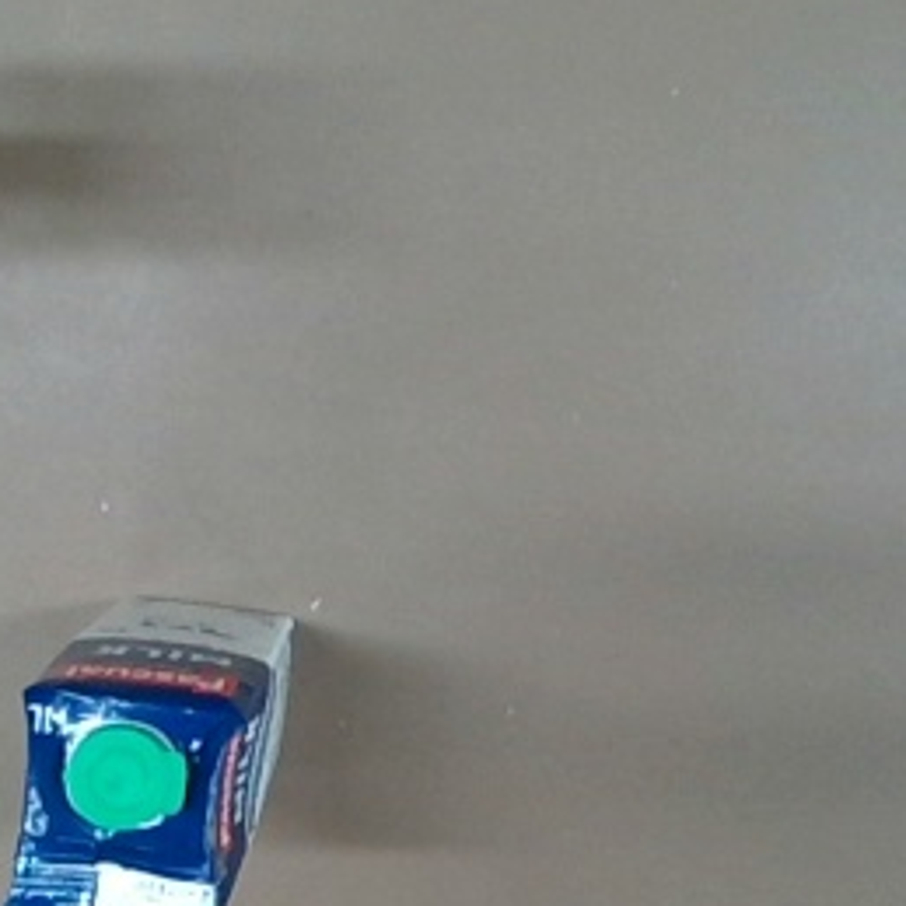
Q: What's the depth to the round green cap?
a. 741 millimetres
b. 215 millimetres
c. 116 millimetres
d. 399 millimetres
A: d. 399 millimetres
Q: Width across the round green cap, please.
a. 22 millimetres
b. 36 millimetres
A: b. 36 millimetres
